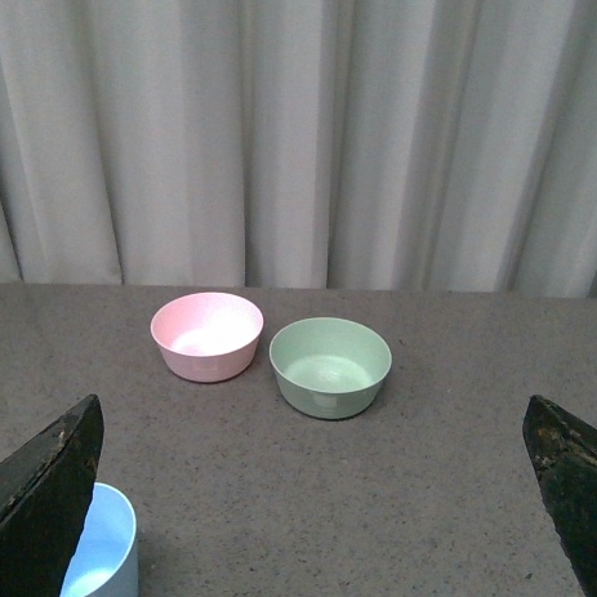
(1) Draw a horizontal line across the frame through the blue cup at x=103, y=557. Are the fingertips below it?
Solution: No.
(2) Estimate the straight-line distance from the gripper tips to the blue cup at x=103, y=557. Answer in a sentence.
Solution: The gap from the gripper tips to the blue cup at x=103, y=557 is around 32.3cm.
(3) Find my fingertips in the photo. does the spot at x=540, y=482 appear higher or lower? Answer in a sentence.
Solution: The spot at x=540, y=482 is lower in the photo.
